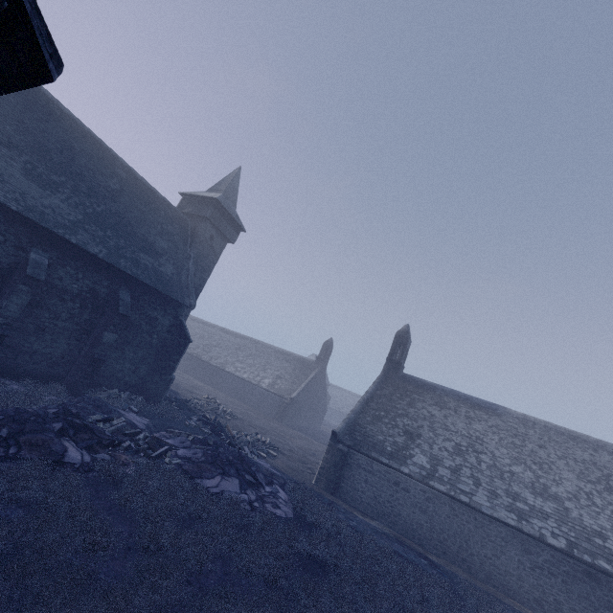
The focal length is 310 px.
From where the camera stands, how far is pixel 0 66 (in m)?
3.90

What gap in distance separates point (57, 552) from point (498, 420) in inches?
920

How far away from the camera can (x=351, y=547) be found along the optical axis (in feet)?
38.1

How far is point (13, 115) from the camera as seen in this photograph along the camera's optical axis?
1365 cm

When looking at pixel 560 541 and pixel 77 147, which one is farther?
pixel 77 147

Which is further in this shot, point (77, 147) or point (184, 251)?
point (184, 251)

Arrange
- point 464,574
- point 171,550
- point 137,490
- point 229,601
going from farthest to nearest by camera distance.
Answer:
point 464,574 → point 137,490 → point 171,550 → point 229,601

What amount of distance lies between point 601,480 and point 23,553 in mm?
24657

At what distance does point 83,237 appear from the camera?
15.1 metres

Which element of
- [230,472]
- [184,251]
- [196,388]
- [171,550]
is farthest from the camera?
[196,388]

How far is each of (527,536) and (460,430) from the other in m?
6.11

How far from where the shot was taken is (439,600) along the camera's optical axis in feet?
34.3

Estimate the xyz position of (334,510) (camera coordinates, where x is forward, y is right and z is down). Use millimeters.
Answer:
(14250, 1314, 9507)

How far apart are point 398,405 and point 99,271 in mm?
20352

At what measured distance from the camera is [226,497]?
11102mm

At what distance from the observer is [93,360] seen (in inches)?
617

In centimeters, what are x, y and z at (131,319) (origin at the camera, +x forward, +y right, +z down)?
(1820, -1038, 77)

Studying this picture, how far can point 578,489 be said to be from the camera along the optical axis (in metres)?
16.2

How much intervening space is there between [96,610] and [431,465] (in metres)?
16.8

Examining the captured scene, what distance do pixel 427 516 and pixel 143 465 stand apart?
46.5ft

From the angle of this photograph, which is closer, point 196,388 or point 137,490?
point 137,490

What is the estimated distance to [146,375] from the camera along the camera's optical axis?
782 inches

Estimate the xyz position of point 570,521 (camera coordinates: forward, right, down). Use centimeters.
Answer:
(1474, 1269, 1034)
